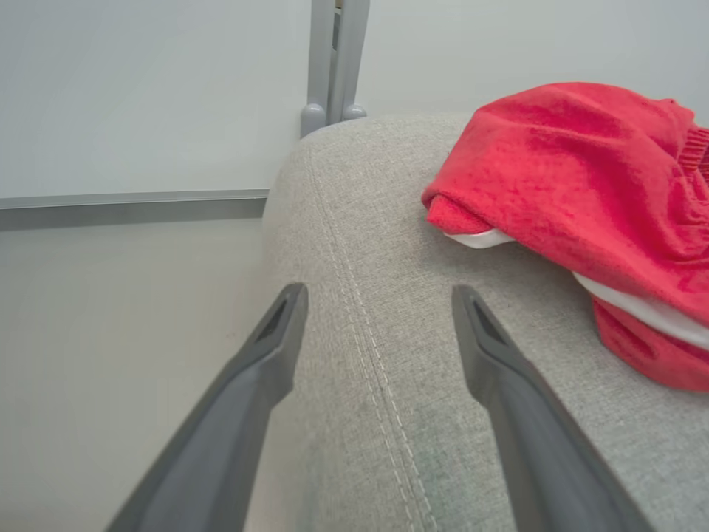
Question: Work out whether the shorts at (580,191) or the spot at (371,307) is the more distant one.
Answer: the spot at (371,307)

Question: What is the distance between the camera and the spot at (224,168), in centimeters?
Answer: about 61.6 centimeters

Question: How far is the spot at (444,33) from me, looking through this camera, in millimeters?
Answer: about 544 millimeters

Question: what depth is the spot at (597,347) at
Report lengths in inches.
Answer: about 6.4 inches

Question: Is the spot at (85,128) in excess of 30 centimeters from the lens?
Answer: yes

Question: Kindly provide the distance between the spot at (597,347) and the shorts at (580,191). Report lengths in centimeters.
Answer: about 7.2 centimeters

